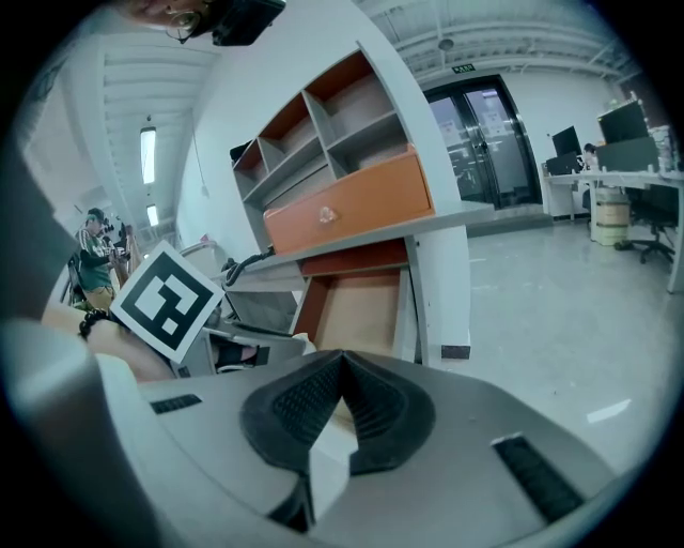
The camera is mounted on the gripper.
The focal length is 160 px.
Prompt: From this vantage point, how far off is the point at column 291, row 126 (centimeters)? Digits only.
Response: 59.6

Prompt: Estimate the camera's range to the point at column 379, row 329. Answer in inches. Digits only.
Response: 9.7

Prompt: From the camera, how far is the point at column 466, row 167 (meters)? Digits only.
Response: 2.090

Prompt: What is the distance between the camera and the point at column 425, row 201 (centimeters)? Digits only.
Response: 15.6

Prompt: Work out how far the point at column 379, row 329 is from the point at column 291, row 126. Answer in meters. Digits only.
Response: 0.904

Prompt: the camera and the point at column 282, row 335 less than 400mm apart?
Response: Yes.

